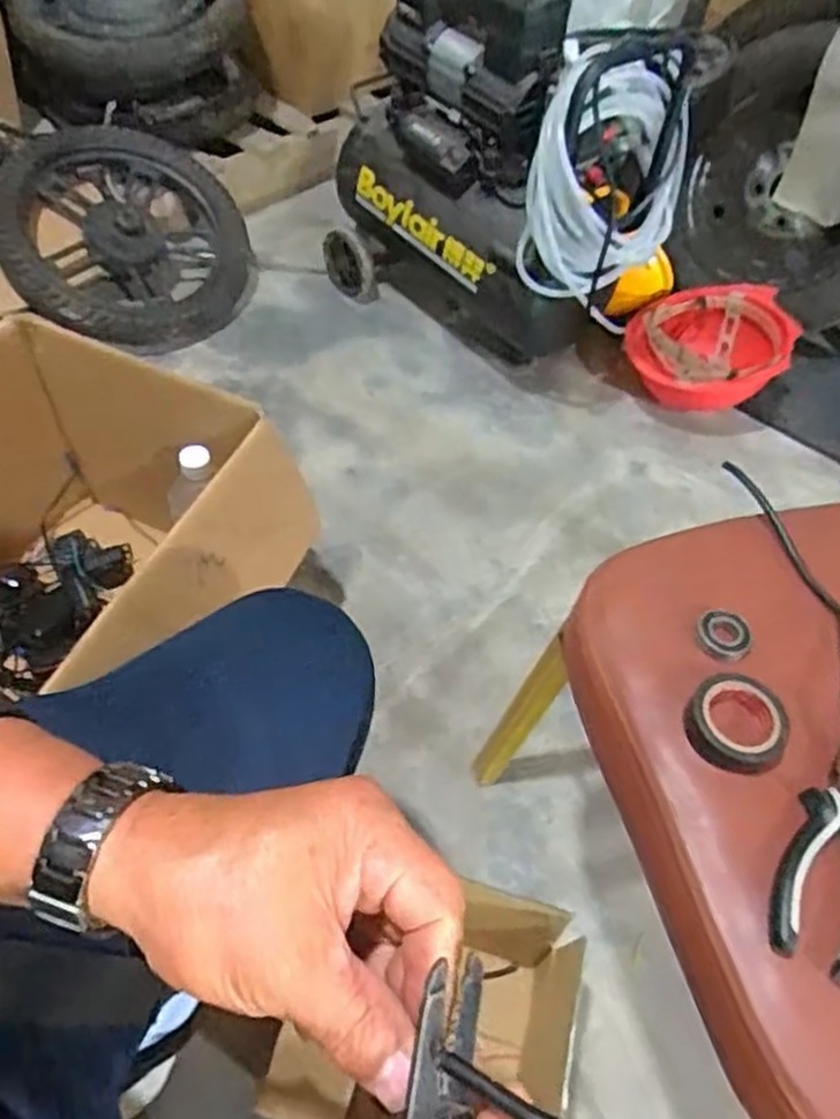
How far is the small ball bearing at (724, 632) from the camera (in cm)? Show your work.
Edge pixels: (696, 635), (751, 635)
Real span ~ 3.5 cm
Span in the image = 751 - 696 = 55 px
Focal length ~ 810 px
Distance = focal length * real span / span in the image = 810 * 3.5 / 55 = 51.5 cm
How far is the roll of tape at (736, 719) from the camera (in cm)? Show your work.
Edge pixels: (682, 723), (789, 723)
Real span ~ 6.2 cm
Span in the image = 789 - 682 = 107 px
Distance = focal length * real span / span in the image = 810 * 6.2 / 107 = 46.9 cm
